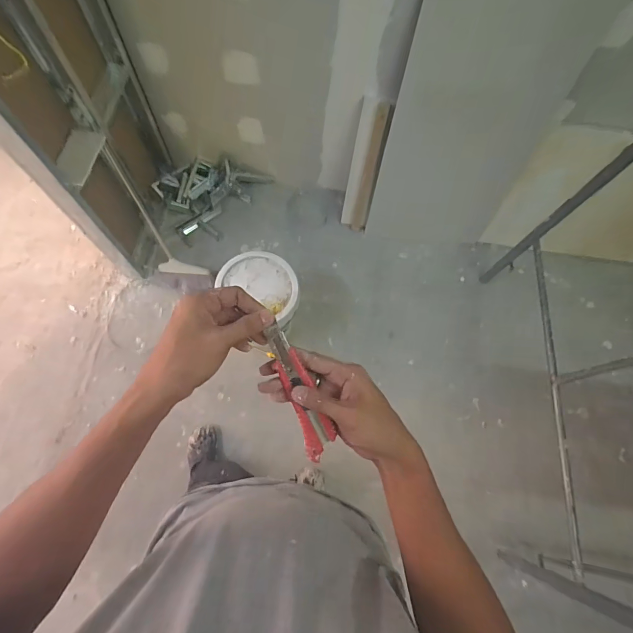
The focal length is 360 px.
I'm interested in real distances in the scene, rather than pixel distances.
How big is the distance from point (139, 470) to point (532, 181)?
1.95 metres

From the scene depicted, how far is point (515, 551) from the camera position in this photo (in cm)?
120.9

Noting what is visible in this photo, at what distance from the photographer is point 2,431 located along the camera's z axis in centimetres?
135.4

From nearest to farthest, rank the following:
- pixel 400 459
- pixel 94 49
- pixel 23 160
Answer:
pixel 400 459 → pixel 23 160 → pixel 94 49

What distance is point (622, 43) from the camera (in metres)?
1.07

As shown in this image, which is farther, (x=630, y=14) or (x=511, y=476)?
(x=511, y=476)

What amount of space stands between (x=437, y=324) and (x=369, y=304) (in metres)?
0.31

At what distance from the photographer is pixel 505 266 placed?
4.993 feet

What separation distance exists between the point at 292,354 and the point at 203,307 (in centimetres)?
10.6

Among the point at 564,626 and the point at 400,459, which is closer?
the point at 400,459

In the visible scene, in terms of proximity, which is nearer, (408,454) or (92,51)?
(408,454)

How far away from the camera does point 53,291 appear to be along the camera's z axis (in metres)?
1.54

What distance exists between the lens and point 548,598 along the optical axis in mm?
1196

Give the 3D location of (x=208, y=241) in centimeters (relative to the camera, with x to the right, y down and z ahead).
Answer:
(-49.8, -34.5, 166.8)

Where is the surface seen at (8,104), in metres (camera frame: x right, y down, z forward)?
(-0.708, -0.488, 0.830)

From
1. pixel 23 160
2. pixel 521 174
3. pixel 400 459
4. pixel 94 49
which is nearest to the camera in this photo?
pixel 400 459

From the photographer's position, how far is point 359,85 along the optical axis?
1.27 metres

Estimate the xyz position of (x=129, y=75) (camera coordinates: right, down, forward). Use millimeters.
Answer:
(-655, -842, 1264)

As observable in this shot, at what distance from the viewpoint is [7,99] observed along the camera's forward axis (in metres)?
0.83

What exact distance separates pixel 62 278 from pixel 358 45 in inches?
57.94

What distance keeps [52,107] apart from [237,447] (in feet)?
4.08

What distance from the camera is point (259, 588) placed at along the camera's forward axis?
11.66 inches

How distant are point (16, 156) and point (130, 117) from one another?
55.3 centimetres
